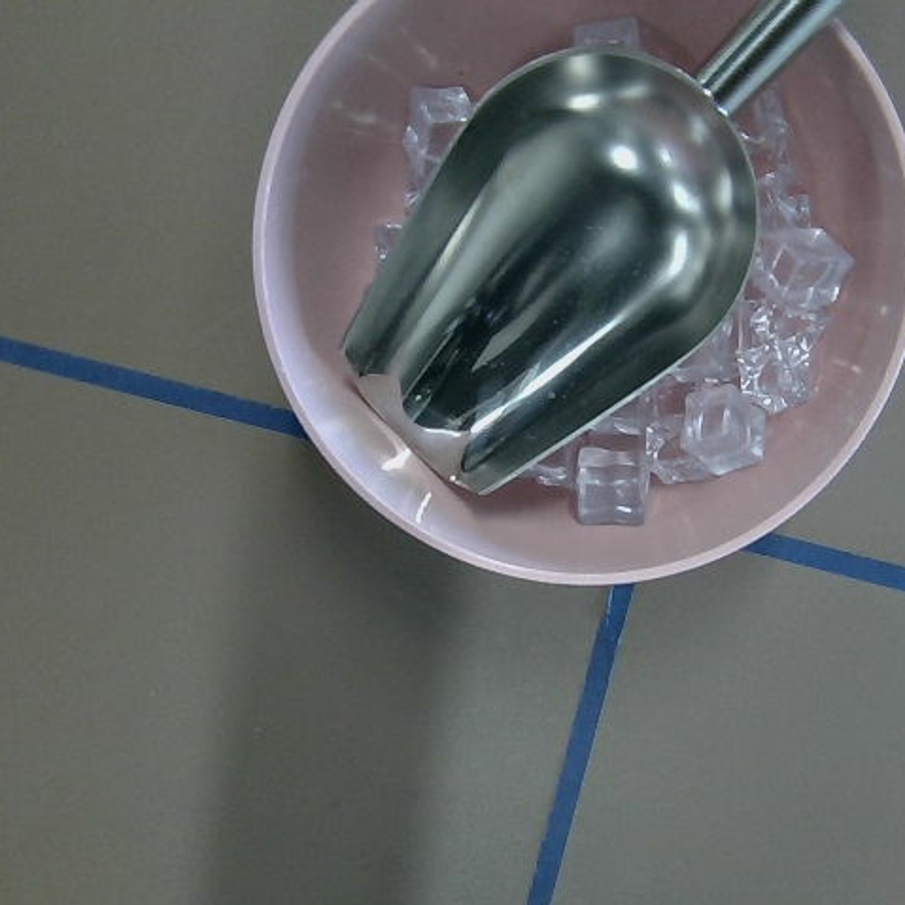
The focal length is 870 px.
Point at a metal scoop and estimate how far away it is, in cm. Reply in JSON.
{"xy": [573, 254], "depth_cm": 26.4}
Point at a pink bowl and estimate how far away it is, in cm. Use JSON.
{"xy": [333, 178], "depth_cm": 29.5}
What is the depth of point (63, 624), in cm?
36.6
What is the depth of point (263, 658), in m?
0.37
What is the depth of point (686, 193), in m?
0.25
